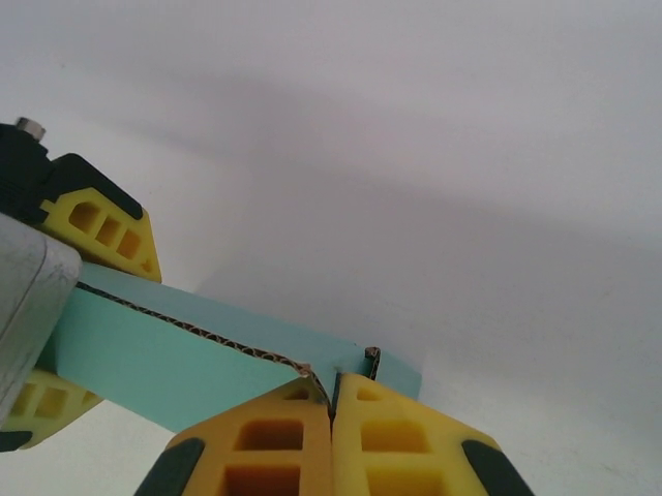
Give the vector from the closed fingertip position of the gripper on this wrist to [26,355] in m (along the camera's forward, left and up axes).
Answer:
(0.019, 0.088, 0.005)

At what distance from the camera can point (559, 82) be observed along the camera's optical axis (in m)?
0.224

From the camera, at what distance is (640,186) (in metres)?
0.195

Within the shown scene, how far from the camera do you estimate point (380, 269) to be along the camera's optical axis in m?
0.223

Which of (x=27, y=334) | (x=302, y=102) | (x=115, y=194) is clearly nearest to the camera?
(x=27, y=334)

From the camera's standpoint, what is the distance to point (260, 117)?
284 mm

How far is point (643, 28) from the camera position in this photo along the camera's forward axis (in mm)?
219

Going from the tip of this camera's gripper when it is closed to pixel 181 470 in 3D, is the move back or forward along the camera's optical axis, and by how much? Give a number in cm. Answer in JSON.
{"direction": "back", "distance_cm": 3.7}

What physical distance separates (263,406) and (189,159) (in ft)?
0.830

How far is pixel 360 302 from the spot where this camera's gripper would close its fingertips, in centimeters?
12.8

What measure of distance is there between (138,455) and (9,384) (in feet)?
0.489

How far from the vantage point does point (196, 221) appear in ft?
0.896

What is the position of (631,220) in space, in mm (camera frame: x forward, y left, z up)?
(192, -143, 13)

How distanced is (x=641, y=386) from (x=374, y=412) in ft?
0.528

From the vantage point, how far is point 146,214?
7.43 inches

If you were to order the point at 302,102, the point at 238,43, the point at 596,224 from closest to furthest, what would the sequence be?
the point at 596,224
the point at 302,102
the point at 238,43

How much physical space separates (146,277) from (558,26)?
266 mm

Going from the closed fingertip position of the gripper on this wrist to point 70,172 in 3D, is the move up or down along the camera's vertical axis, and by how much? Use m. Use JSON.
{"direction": "up", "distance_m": 0.064}

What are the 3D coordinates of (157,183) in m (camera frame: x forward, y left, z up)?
(0.295, 0.129, 0.047)

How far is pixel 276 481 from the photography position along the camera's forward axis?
0.197 feet

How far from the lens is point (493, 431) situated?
0.183 meters

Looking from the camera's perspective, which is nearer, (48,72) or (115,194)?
(115,194)

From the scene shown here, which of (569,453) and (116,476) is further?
(116,476)

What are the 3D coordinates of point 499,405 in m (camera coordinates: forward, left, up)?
(0.185, -0.077, -0.073)

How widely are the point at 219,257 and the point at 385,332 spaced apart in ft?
0.381

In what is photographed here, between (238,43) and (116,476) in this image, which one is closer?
(116,476)
